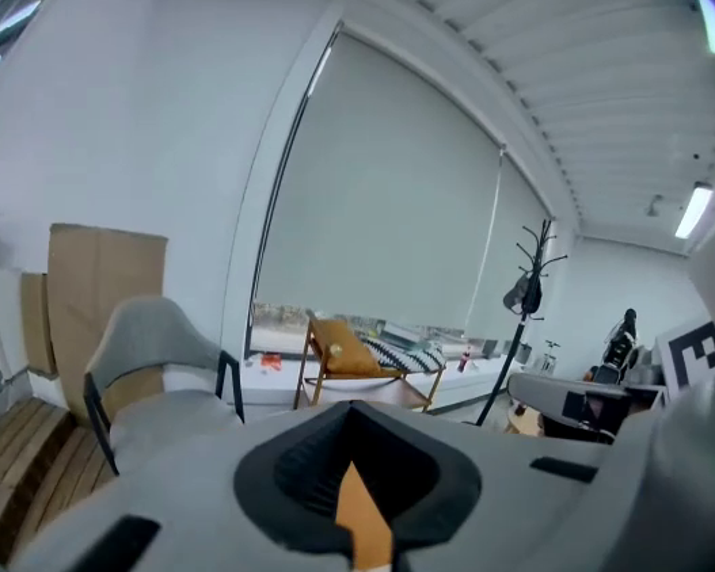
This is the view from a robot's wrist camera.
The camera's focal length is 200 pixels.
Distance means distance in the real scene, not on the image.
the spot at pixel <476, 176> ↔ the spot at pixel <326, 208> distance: 1354 mm
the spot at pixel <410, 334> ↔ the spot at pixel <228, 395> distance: 847 mm
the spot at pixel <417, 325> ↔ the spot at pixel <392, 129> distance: 1340 mm
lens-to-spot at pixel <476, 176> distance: 1509 mm
